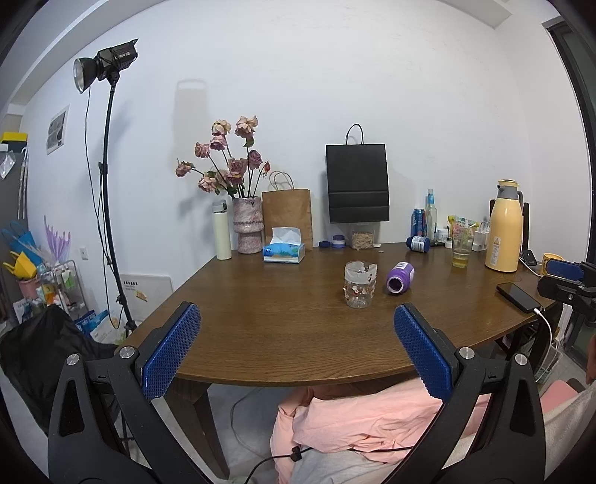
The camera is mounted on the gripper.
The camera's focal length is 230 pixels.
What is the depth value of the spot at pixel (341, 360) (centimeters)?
31.8
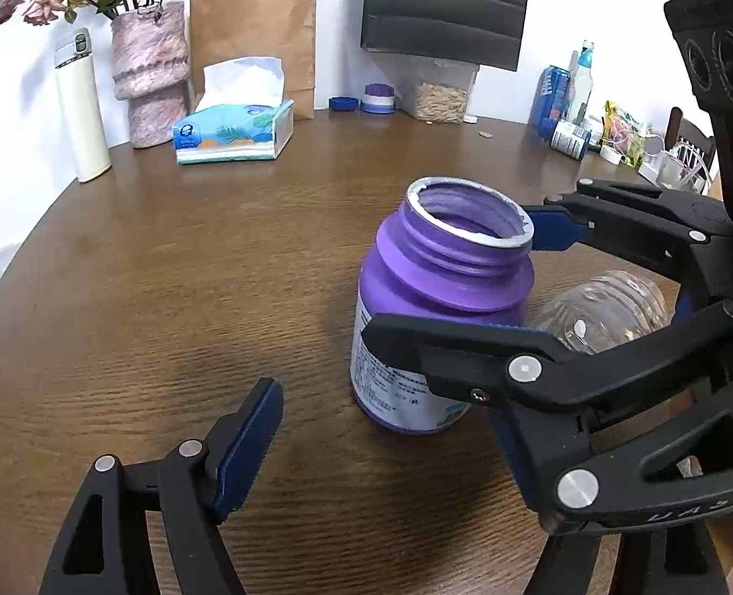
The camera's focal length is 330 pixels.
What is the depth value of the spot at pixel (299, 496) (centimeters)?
12.2
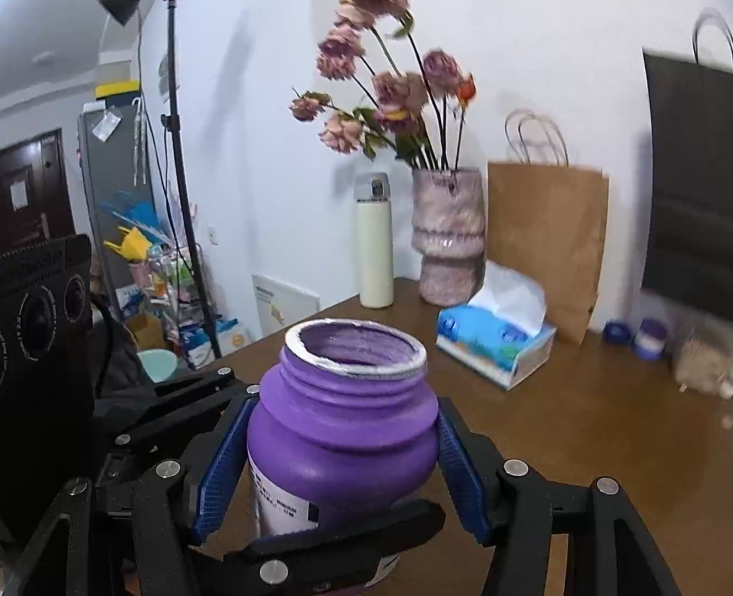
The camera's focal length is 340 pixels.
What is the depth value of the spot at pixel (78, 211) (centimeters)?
279.4
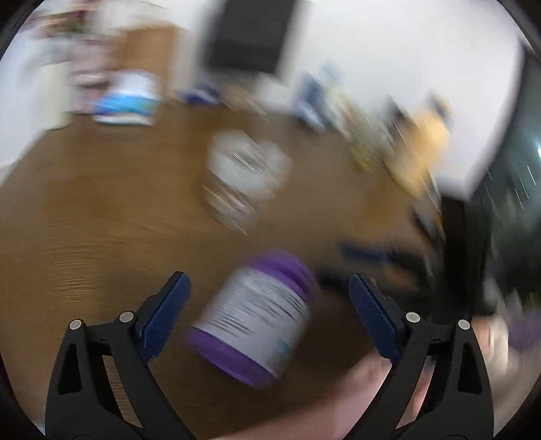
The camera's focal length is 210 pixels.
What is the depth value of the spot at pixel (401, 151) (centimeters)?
53.9
